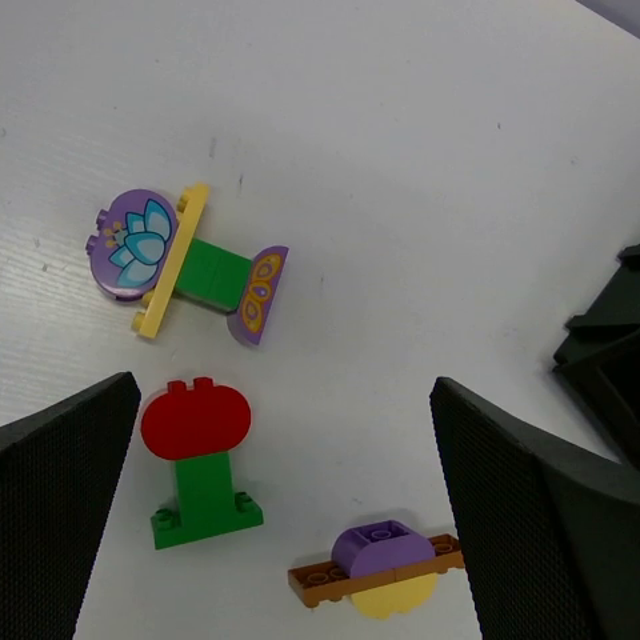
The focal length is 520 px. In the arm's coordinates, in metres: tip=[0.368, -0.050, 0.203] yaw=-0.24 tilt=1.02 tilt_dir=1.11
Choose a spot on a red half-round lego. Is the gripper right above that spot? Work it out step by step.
Red half-round lego: at (202, 420)
Where the gripper would land: (192, 380)
Error right in the picture ≈ 0.004 m
Error up in the picture ≈ -0.024 m
Picture right, in the arm's axes = (cos(yaw), sin(yaw)) = (cos(-0.24), sin(-0.24)) = (0.971, -0.238)
Picture up, in the arm's axes = (-sin(yaw), cos(yaw)) = (0.238, 0.971)
Move = error right × picture right + error up × picture up = 0.004 × (0.971, -0.238) + (-0.024) × (0.238, 0.971) = (-0.002, -0.024) m
New position = tip + move = (0.368, -0.050) + (-0.002, -0.024) = (0.366, -0.074) m
Length of the move = √((-0.002)² + (-0.024)²) = 0.024 m
Lined up (within 0.02 m)? 0.024 ≥ 0.02, so no
